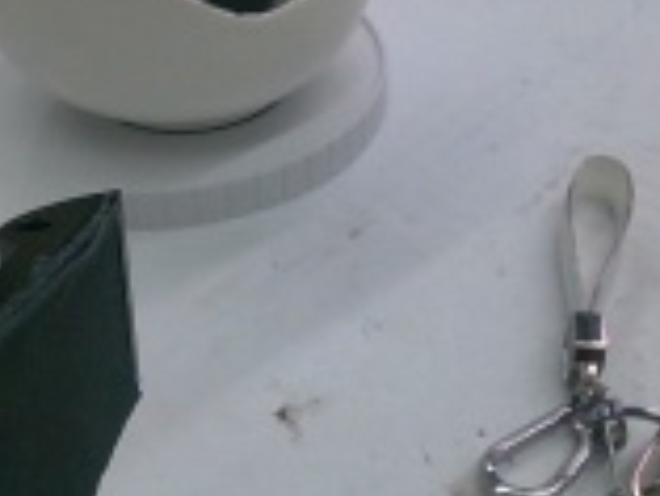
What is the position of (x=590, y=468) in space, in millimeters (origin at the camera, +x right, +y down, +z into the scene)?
(67, 56, 231)

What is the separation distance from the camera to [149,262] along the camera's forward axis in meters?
0.285

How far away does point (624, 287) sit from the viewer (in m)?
0.280

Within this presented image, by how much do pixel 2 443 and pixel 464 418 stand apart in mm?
187

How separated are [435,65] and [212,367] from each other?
17.9cm

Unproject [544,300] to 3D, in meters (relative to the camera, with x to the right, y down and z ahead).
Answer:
(0.066, 0.016, 0.276)

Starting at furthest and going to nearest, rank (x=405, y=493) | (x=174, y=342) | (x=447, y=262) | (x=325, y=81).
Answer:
(x=325, y=81), (x=447, y=262), (x=174, y=342), (x=405, y=493)

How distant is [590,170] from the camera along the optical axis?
306 mm

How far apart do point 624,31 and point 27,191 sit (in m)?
0.264

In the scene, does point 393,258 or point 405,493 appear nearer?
point 405,493

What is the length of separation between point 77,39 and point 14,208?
0.057 m

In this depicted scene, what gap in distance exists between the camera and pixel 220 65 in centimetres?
27.1

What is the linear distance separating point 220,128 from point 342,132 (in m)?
0.042

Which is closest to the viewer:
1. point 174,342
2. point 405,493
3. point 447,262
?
point 405,493

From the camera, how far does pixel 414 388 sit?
25.0cm

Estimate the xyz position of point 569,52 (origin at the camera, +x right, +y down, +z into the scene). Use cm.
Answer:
(10.3, -8.4, 38.5)

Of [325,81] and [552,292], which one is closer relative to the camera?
[552,292]

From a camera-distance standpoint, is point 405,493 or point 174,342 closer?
point 405,493

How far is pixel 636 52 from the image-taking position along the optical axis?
0.387 metres

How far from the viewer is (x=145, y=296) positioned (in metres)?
0.275

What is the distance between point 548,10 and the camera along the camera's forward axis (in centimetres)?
41.2

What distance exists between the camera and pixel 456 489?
226 mm

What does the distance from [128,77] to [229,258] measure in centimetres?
6.3
